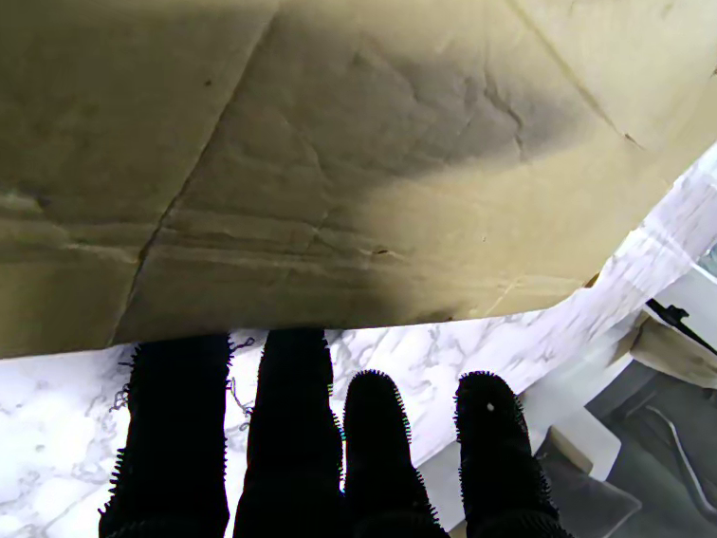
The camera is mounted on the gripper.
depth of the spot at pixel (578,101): 184 mm.
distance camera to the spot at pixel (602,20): 158 mm.
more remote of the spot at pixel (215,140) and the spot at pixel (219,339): The spot at pixel (219,339).
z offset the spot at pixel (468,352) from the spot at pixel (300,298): 170 mm.
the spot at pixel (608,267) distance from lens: 398 mm.
